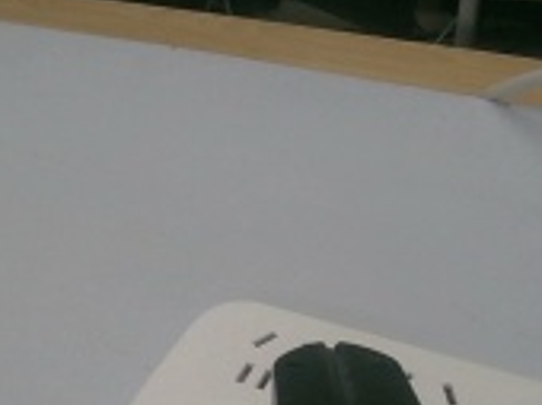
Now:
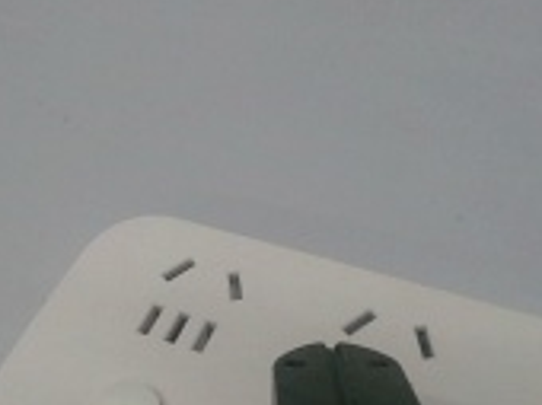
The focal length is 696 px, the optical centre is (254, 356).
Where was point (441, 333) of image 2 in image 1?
[462, 389]
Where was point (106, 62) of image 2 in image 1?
[191, 191]
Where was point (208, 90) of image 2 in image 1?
[273, 215]
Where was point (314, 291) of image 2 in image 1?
hidden
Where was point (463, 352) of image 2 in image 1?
[479, 402]
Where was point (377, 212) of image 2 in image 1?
[409, 310]
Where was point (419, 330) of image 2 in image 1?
[446, 386]
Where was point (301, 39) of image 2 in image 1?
[346, 180]
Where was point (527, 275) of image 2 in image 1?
[528, 361]
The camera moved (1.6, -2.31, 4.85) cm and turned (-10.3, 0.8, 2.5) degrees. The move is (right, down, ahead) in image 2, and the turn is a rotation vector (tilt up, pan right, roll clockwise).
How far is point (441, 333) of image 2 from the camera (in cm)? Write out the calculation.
Match in image 1: (462, 389)
Lens distortion: small
Without the rotation = (462, 389) rotated by (10.3, -0.8, -2.5) degrees = (452, 254)
Shift in y = 254 - 333 = -79 px
Pixels from centre = 254 - 356 = -102 px
Depth = (focal length * move down - pixels from centre * move ahead) / shift = (696 * (-2.31) - (-102) * 4.85) / (-79) = (-1607.76 - (-494.7)) / (-79) = -1113.06 / (-79) = 14.1 cm
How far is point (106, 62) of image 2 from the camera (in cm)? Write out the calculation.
Match in image 1: (191, 191)
Lens distortion: small
Without the rotation = (191, 191) rotated by (10.3, -0.8, -2.5) degrees = (167, 54)
Shift in x = 167 - 106 = 61 px
Pixels from centre = 167 - 254 = -87 px
Depth = (focal length * move right - pixels from centre * move ahead) / shift = (696 * 1.6 - (-87) * 4.85) / 61 = (1113.6 - (-421.95)) / 61 = 1535.55 / 61 = 25.2 cm
